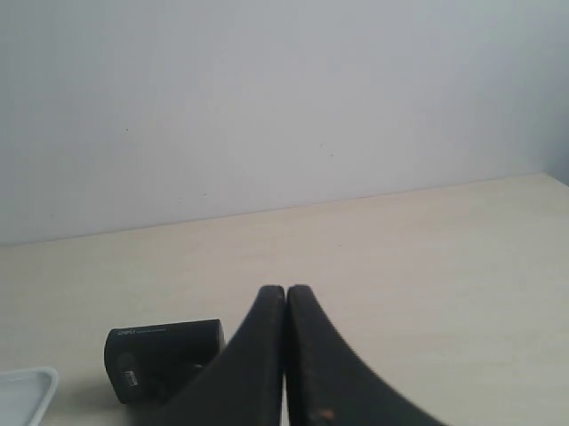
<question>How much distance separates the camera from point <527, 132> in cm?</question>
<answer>67.2</answer>
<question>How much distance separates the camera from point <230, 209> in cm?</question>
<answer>70.6</answer>
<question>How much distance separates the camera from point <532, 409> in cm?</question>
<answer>33.4</answer>
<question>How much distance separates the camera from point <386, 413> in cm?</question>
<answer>6.3</answer>
